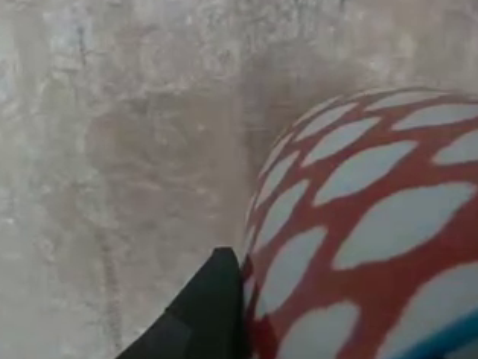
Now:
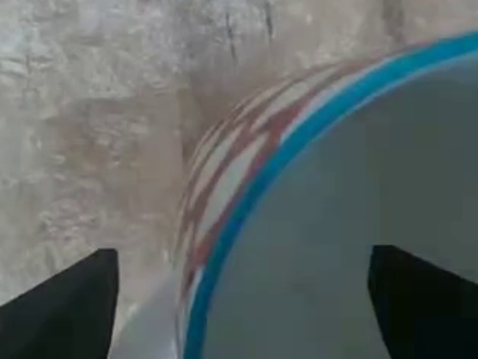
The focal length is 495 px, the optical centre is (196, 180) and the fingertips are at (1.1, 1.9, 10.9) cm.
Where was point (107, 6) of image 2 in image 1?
out of view
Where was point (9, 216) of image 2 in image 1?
[63, 217]
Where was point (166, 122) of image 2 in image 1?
[227, 116]
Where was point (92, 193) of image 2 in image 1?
[146, 192]
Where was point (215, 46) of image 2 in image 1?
[281, 31]
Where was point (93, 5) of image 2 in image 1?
out of view
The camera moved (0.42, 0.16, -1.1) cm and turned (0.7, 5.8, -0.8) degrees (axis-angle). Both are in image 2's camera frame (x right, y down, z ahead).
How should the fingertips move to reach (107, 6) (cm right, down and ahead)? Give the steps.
Match in image 1: out of view, so can't triangulate
Depth ~ 14.6 cm
Right of the camera = (x - centre x) * depth / focal length = (107 - 196) * 14.6 / 495 = -2.6 cm
Down from the camera = (y - centre y) * depth / focal length = (6 - 180) * 14.6 / 495 = -5.1 cm
Offset = (right, down, depth) - fingertips = (-2.6, -5.1, 14.6) - (1.1, 1.9, 10.9) = (-3.7, -7.0, 3.7) cm
Between the fingers? no
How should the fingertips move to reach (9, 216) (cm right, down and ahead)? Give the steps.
Match in image 1: (63, 217)
Lens distortion: small
Corrected for the turn = (63, 217) rotated by (-0.7, -5.8, 0.8) degrees = (7, 222)
Parallax in y = 222 - 216 = 6 px, too small to triangulate
Depth ~ 15.3 cm
Right of the camera = (x - centre x) * depth / focal length = (9 - 196) * 15.3 / 495 = -5.8 cm
Down from the camera = (y - centre y) * depth / focal length = (216 - 180) * 15.3 / 495 = 1.1 cm
Offset = (right, down, depth) - fingertips = (-5.8, 1.1, 15.3) - (1.1, 1.9, 10.9) = (-6.9, -0.8, 4.4) cm
Between the fingers? no
